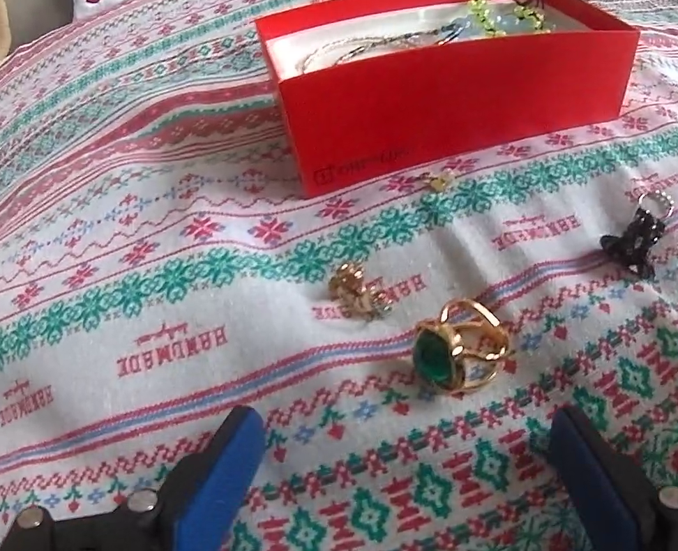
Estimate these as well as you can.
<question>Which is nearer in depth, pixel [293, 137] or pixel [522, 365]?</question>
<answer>Pixel [522, 365].</answer>
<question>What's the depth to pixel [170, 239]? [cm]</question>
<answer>16.1 centimeters.</answer>
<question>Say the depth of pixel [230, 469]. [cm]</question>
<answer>8.9 centimeters.</answer>
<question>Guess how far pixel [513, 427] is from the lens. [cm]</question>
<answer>10.8 centimeters.</answer>
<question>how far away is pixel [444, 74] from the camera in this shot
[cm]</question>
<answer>15.4 centimeters.</answer>
